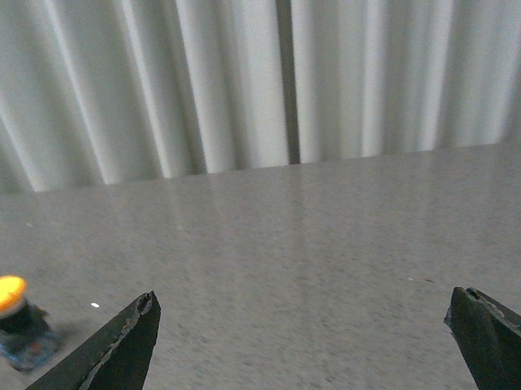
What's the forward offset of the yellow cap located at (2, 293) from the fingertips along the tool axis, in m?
0.134 m.
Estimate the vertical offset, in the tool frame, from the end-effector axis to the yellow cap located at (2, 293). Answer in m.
Go 0.118 m down.
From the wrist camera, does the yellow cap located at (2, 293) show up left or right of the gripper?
I'd say left.
